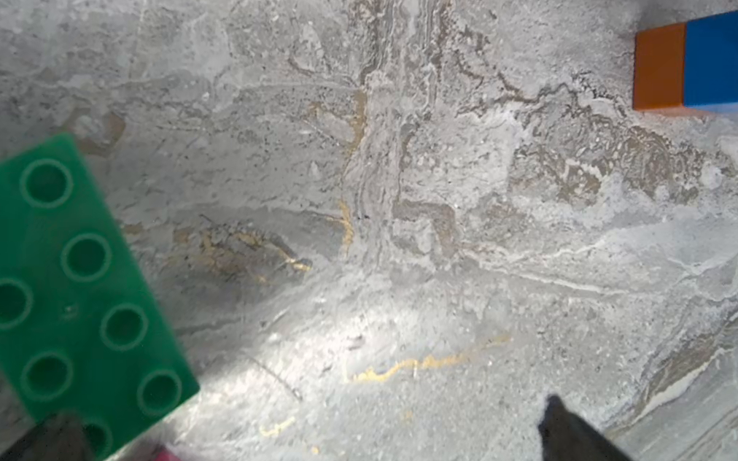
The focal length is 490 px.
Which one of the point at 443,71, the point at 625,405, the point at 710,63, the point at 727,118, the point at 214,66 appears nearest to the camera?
the point at 214,66

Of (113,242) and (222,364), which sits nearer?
(113,242)

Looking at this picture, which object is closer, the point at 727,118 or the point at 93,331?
the point at 93,331

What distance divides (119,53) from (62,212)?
4.2cm

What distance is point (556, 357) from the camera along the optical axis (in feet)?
0.677

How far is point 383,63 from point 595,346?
142 mm

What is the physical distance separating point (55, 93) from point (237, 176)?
0.049 meters

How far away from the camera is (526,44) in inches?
7.16

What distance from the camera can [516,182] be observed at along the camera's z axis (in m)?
0.186

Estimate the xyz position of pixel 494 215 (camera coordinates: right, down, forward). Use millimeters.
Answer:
(44, -6, 183)

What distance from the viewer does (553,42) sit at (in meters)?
0.189

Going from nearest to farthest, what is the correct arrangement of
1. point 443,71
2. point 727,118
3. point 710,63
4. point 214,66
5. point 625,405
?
point 214,66, point 443,71, point 710,63, point 625,405, point 727,118

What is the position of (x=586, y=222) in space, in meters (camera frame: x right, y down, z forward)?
(0.085, -0.005, 0.208)

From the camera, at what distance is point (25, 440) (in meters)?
0.084

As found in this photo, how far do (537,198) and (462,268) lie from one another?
4.2cm

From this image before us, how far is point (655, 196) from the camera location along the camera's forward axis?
22.9cm

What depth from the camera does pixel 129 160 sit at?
118 millimetres

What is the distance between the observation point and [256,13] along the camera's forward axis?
5.09 inches

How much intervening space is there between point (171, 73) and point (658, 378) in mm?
237

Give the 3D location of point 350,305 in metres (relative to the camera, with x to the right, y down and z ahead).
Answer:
(-0.007, 0.021, 0.156)

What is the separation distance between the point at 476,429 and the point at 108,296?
137 millimetres

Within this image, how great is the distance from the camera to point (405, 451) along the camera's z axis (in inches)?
6.82
